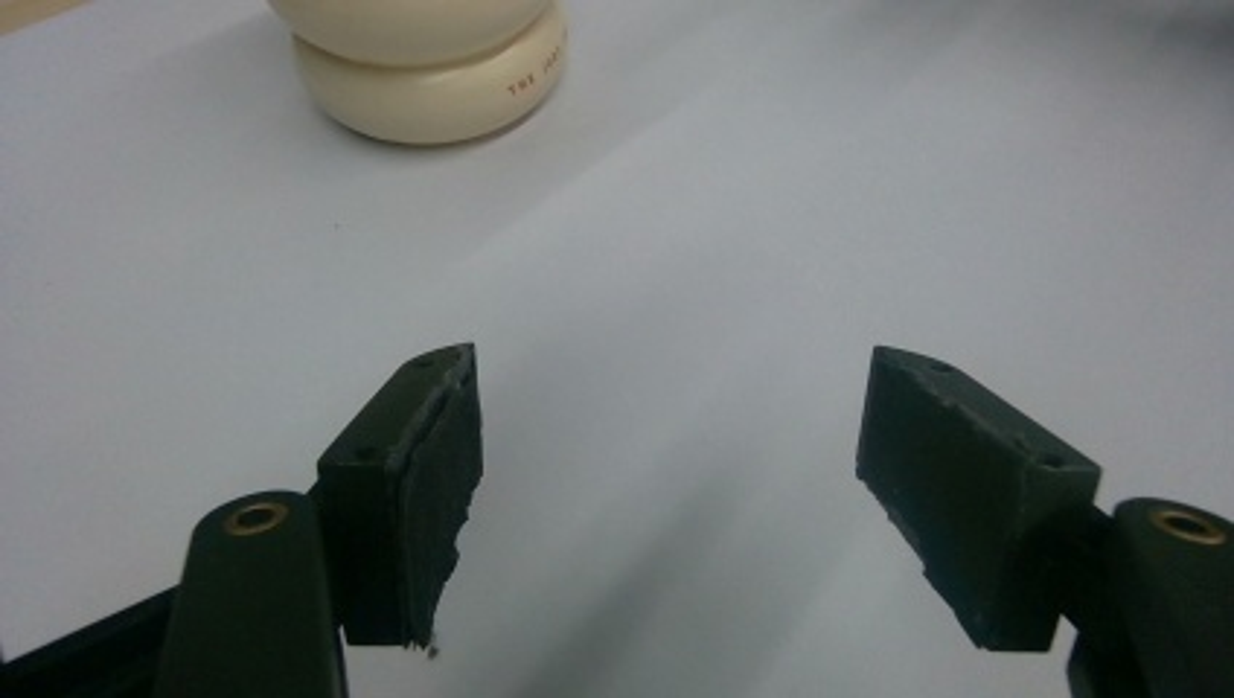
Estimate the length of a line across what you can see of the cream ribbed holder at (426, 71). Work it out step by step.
Physical size: about 9.2 cm
Opposite edges: (301, 72), (560, 72)
Size in pixels = 560 - 301 = 259 px
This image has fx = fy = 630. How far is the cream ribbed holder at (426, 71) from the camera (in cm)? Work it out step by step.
Distance from the camera = focal length * physical size / size in pixels = 630 * 9.2 / 259 = 22.4 cm
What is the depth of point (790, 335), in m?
0.201
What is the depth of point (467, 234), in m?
0.219
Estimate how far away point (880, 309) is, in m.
0.207
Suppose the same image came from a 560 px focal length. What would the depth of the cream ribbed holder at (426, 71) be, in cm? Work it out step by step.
Distance from the camera = focal length * physical size / size in pixels = 560 * 9.2 / 259 = 19.9 cm
